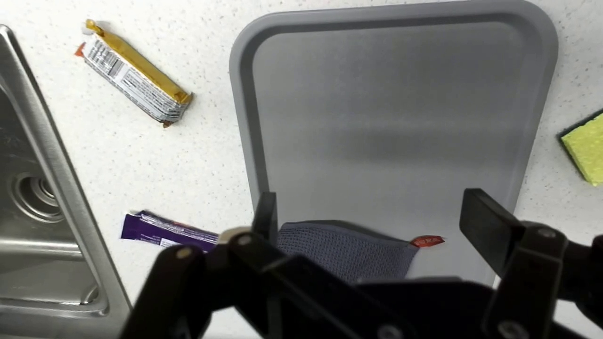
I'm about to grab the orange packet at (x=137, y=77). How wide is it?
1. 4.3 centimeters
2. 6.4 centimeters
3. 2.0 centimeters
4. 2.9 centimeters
1

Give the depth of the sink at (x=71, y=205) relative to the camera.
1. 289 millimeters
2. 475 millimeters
2

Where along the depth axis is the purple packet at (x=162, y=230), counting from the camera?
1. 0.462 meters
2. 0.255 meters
1

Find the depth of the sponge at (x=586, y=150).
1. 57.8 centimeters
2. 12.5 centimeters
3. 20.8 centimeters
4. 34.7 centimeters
4

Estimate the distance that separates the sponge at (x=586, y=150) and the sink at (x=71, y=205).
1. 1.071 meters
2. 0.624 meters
2

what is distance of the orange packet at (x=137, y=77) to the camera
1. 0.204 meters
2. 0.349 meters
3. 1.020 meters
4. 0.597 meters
2

